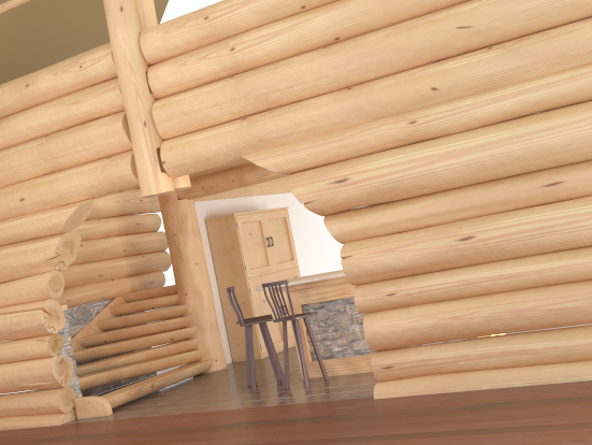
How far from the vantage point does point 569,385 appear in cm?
874

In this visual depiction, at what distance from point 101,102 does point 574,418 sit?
665 cm

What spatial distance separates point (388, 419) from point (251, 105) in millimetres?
3767

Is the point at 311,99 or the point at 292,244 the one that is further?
the point at 292,244

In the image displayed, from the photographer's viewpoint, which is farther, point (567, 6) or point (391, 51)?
point (391, 51)

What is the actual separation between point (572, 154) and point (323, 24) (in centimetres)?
283

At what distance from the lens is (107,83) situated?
11.4 meters

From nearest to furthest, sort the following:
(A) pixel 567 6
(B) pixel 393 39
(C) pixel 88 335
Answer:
(A) pixel 567 6 → (B) pixel 393 39 → (C) pixel 88 335

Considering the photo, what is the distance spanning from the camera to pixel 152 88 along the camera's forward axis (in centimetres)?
1105

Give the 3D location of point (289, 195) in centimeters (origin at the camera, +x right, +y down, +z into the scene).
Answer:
(-13, -52, 1845)

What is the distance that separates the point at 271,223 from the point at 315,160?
6.45m

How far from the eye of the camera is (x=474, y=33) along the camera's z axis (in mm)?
9196

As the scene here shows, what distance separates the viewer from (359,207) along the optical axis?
10.1 m

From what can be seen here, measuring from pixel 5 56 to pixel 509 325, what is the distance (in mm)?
9779

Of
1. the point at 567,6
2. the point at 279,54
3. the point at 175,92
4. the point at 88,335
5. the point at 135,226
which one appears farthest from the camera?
the point at 135,226

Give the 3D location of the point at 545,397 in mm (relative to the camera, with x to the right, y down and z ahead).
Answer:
(2146, 1513, 8404)

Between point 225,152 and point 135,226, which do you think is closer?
point 225,152

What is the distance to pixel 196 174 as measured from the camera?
1436 cm

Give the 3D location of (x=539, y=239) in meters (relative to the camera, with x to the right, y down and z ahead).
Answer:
(2.23, 0.16, 8.99)

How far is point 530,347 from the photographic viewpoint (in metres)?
9.11

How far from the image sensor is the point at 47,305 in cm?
1212

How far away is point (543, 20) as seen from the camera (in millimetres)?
8944

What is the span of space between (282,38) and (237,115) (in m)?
0.98
